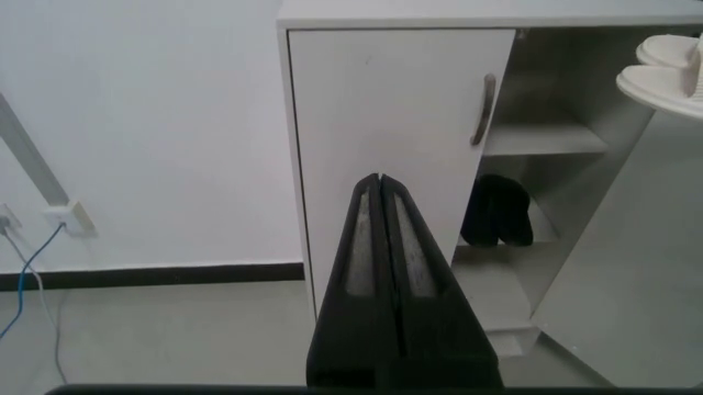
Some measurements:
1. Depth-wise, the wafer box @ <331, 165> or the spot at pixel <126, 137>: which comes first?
I can't find the wafer box in this picture.
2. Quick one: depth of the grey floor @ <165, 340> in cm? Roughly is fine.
Depth: 93cm.
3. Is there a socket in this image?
Yes
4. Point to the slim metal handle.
<487, 108>
